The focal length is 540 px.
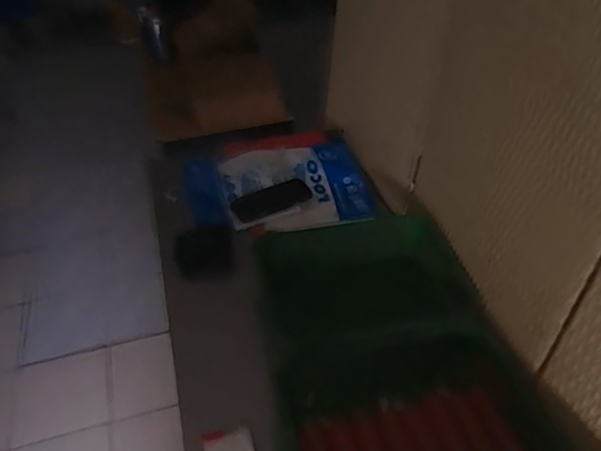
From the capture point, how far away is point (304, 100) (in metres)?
1.682

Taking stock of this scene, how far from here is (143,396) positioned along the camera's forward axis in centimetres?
170.7

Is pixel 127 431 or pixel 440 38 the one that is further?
pixel 127 431

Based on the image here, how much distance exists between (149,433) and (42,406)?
15.19 inches

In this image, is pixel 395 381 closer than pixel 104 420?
Yes

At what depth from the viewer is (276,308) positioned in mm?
982

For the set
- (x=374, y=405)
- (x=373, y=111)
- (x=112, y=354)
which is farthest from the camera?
(x=112, y=354)

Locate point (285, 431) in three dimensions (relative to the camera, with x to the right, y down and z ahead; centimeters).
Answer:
(-2.2, 31.1, 81.3)

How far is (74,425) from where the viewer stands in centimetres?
165.7

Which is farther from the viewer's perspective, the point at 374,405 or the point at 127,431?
the point at 127,431

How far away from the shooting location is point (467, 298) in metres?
0.852

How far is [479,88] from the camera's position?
3.821 feet

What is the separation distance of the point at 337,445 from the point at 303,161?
702mm

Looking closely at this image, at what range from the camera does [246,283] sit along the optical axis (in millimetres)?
1022

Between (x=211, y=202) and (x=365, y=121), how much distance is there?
1.349ft

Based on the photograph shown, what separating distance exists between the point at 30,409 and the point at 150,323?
51.1 cm

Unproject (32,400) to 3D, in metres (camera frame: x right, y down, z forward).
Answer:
(-0.866, 0.563, 1.736)

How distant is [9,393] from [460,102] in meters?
1.631

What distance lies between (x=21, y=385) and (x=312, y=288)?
4.254 feet

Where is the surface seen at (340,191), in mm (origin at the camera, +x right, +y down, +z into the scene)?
(92, -78, 1229)

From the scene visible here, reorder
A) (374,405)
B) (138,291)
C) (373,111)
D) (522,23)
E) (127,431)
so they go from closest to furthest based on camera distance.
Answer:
1. (374,405)
2. (522,23)
3. (373,111)
4. (127,431)
5. (138,291)

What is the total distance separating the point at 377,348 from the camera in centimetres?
87.7

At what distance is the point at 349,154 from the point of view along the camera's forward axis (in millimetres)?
1286
